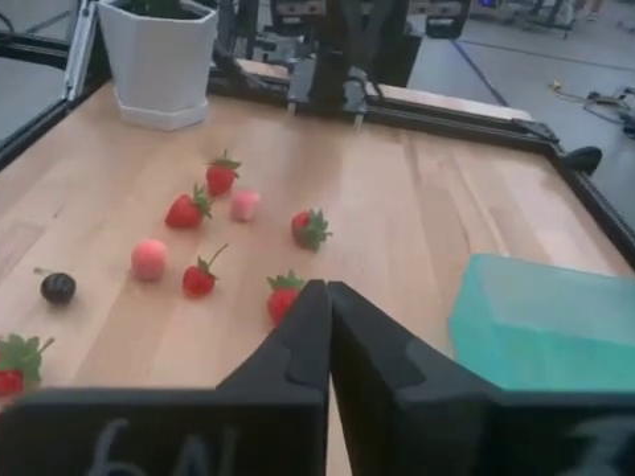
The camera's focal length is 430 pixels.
Moving the pink fruit located at (151, 250) which way, left or right, would make it more off-centre in the picture?
Answer: Left.
If a robot misplaced the small red strawberry located at (310, 225) onto the pink fruit located at (151, 250)'s location, which direction in the image fixes it, right or left?
Answer: Right.
